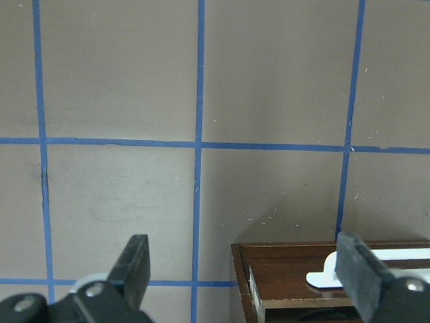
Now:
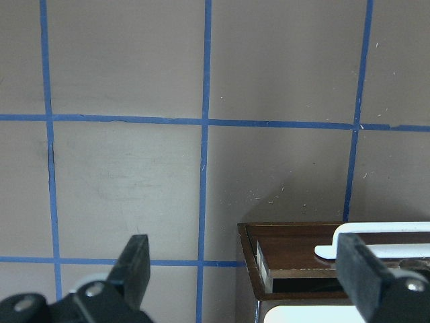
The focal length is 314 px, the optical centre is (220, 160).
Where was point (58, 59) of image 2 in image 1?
[53, 83]
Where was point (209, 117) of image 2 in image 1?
[203, 140]
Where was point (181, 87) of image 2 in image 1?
[174, 110]
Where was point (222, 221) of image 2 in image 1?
[216, 241]
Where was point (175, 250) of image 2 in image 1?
[168, 271]
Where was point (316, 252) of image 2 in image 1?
[307, 280]
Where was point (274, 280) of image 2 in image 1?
[266, 310]
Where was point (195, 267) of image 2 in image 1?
[189, 287]
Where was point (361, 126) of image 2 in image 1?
[352, 149]
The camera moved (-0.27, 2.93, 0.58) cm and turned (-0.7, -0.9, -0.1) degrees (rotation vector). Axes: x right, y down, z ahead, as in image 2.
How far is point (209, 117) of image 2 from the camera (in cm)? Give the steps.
Same point in image 1: (203, 140)
Lens distortion: small
With the camera's turn undone = (203, 140) rotated by (0.7, 0.9, 0.1) degrees = (208, 136)
Parallax in y = 136 - 117 = 19 px
Pixels from centre = 136 - 160 = -24 px
Depth = (focal length · move down - pixels from centre · move ahead) / parallax = (314 · 2.93 - (-24) · 0.58) / 19 = (920.02 - (-13.92)) / 19 = 933.94 / 19 = 49.2 cm
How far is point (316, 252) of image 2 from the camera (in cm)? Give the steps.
Same point in image 1: (307, 280)
Lens distortion: small
With the camera's turn undone = (307, 280) rotated by (0.7, 0.9, 0.1) degrees = (312, 276)
Parallax in y = 276 - 252 = 24 px
Pixels from centre = 276 - 160 = 116 px
Depth = (focal length · move down - pixels from centre · move ahead) / parallax = (314 · 2.93 - 116 · 0.58) / 24 = (920.02 - 67.28) / 24 = 852.74 / 24 = 35.5 cm
